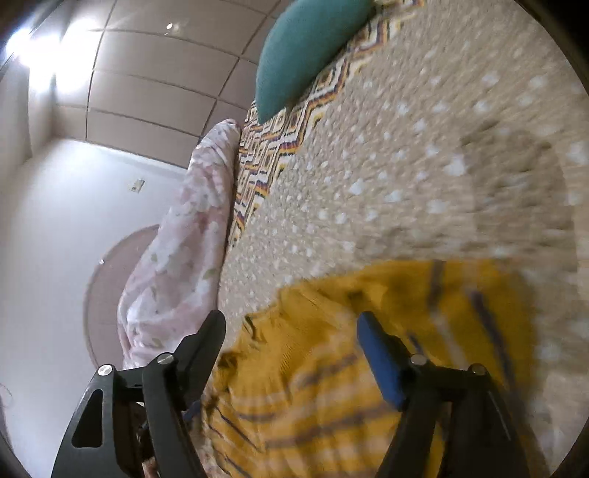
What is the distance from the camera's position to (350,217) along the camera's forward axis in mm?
220

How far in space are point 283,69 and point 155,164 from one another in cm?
210.2

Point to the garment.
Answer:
[331, 349]

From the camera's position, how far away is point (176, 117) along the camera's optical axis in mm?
1582

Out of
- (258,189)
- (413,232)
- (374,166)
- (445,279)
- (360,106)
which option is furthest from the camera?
(258,189)

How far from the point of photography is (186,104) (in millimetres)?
1503

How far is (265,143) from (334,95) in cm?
35.5

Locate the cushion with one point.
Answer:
(305, 48)

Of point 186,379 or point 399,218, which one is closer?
point 186,379

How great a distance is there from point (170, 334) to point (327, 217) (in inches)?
21.70

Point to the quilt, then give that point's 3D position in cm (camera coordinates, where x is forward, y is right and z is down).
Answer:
(183, 239), at (63.0, -32.1, -4.2)

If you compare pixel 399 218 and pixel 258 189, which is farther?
pixel 258 189

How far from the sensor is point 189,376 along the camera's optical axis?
0.066 meters

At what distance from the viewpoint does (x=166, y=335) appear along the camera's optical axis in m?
0.546

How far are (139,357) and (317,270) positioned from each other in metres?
0.649

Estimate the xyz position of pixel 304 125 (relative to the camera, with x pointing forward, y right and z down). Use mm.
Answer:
(388, 28, -248)

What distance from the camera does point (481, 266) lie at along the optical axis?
98 mm

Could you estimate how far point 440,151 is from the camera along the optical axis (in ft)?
0.450

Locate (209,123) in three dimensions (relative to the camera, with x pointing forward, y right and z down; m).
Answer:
(1.711, -0.728, -1.173)

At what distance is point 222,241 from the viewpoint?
0.671 meters
